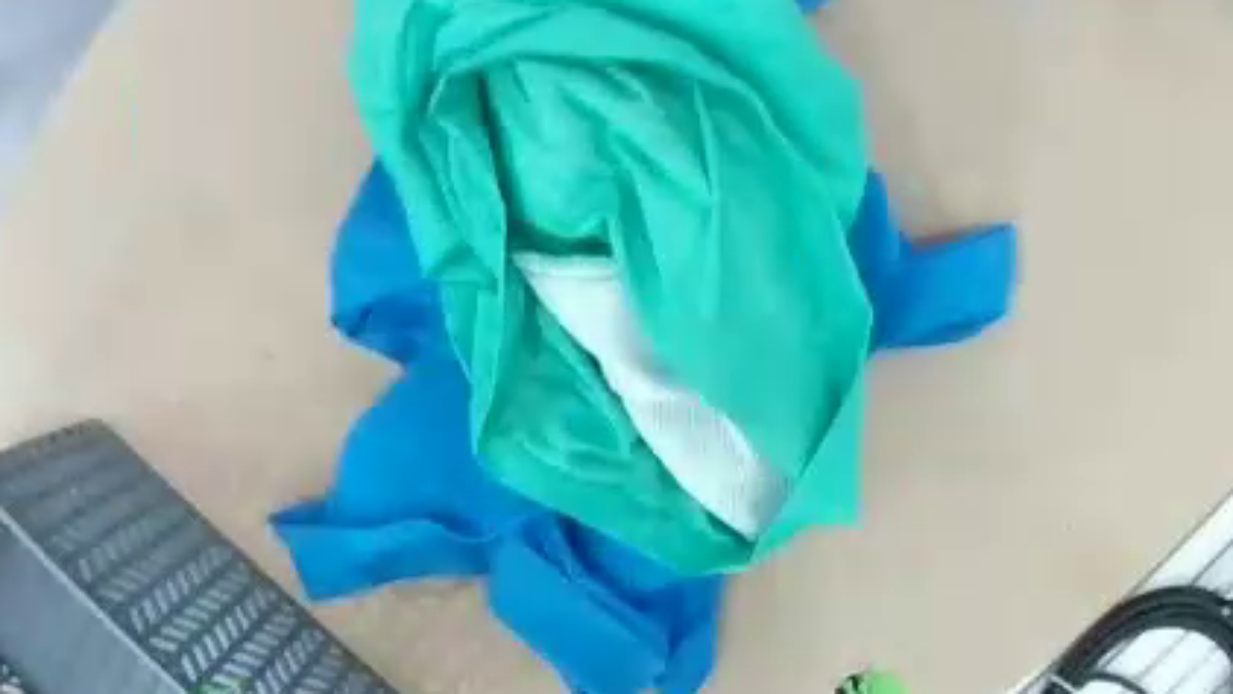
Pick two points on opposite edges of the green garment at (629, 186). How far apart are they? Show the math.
Actual size ≈ 17.5 cm
Edges: (422, 257), (860, 109)
Apparent size = sqrt((860 - 422)^2 + (257 - 109)^2) = 462 px
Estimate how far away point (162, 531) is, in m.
0.526
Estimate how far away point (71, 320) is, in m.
0.544
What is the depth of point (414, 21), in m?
0.364
